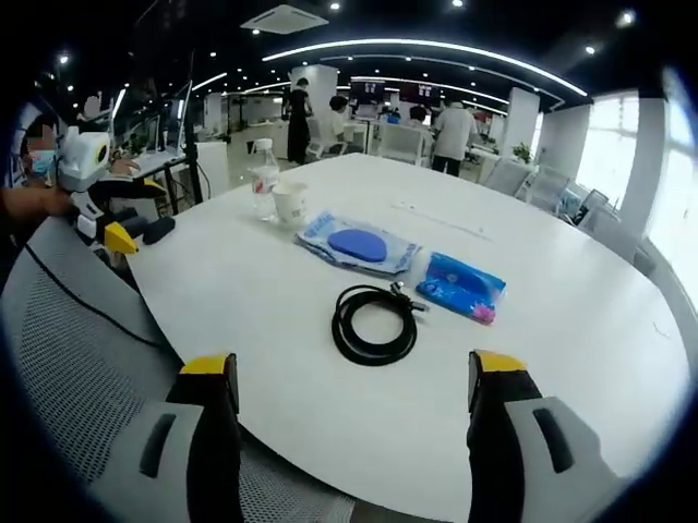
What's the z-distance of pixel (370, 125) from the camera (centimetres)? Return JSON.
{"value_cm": 339.8}
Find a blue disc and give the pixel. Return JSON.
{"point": [357, 244]}
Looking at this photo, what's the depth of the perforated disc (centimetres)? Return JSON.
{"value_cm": null}
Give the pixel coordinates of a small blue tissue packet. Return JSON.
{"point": [464, 284]}
